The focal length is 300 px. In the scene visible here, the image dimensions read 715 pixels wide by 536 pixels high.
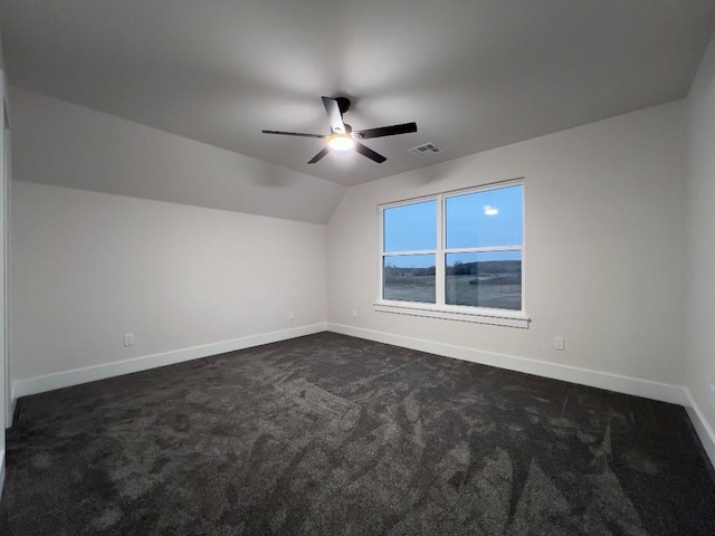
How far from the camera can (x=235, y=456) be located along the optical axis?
194cm

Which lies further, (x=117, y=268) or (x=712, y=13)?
(x=117, y=268)

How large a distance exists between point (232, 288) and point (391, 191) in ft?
9.16

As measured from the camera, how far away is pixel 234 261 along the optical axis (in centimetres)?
450

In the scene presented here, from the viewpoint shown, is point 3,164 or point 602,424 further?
point 602,424

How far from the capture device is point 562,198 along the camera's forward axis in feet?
10.5

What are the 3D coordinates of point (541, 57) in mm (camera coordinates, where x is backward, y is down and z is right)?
(-2047, -1419, 1238)

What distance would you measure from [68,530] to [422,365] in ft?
10.2

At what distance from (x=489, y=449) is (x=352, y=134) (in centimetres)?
255

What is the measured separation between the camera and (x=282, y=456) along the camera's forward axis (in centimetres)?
194

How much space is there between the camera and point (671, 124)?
8.63 feet

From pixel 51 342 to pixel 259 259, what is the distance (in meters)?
2.48

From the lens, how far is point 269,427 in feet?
7.54

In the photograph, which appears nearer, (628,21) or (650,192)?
(628,21)

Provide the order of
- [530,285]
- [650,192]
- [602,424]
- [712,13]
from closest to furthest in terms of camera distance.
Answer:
1. [712,13]
2. [602,424]
3. [650,192]
4. [530,285]

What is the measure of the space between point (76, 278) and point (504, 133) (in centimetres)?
477

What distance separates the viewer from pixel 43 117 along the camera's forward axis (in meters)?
2.59

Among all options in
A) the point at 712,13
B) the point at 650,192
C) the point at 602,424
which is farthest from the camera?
the point at 650,192

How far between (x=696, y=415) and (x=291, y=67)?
3847mm

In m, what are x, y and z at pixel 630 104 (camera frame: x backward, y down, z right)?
(-2.65, -1.43, 2.39)

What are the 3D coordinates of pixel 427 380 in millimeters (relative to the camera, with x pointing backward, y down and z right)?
(-3229, 1193, 742)

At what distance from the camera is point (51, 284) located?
10.1 feet

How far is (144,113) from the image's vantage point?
2715mm
